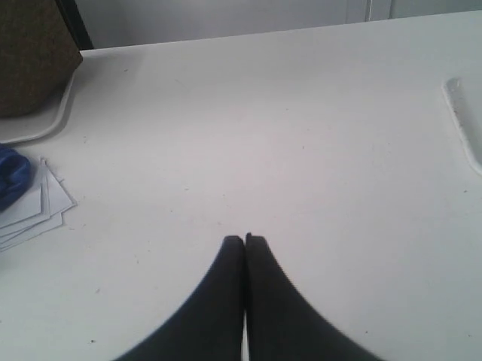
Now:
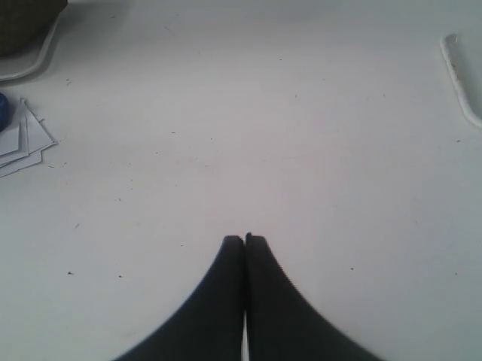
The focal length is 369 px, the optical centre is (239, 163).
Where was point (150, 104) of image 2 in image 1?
[163, 161]
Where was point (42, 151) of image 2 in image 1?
[63, 213]
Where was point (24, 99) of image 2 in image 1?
[44, 159]
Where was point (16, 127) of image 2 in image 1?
[38, 189]
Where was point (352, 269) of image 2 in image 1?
[366, 334]
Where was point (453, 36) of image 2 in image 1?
[454, 80]
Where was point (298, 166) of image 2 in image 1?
[308, 222]
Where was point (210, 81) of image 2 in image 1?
[220, 134]
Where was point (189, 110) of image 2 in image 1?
[201, 166]
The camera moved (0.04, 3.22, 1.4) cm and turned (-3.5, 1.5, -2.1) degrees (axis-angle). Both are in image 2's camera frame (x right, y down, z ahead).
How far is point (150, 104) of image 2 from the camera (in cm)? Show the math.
Same point in image 1: (163, 161)
Lens distortion: small
Without the rotation = (163, 161) rotated by (3.5, -1.5, 2.1) degrees = (153, 135)
Shift in y = 135 - 104 = 31 px
Pixels from centre = 135 - 163 = -28 px
Depth = (focal length * move down - pixels from centre * move ahead) / shift = (369 * 3.22 - (-28) * 1.4) / 31 = (1188.18 - (-39.2)) / 31 = 1227.38 / 31 = 39.6 cm
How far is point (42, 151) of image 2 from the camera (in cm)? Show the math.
Same point in image 1: (63, 213)
Lens distortion: small
Without the rotation = (63, 213) rotated by (3.5, -1.5, 2.1) degrees = (51, 184)
Shift in y = 184 - 151 = 33 px
Pixels from centre = 184 - 163 = 21 px
Depth = (focal length * move down - pixels from centre * move ahead) / shift = (369 * 3.22 - 21 * 1.4) / 33 = (1188.18 - 29.4) / 33 = 1158.78 / 33 = 35.1 cm
